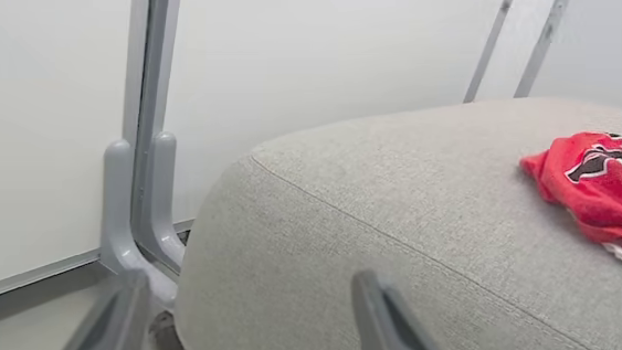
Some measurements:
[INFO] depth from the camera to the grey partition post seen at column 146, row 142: 75.7 centimeters
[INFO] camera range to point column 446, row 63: 141.4 centimeters
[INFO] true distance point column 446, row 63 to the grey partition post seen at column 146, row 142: 89.7 centimeters
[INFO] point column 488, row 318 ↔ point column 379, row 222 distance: 10.9 centimeters
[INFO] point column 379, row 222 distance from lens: 42.3 centimeters
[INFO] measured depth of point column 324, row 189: 46.1 centimeters
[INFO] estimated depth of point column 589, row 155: 46.1 centimeters
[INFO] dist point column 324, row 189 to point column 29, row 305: 52.0 centimeters
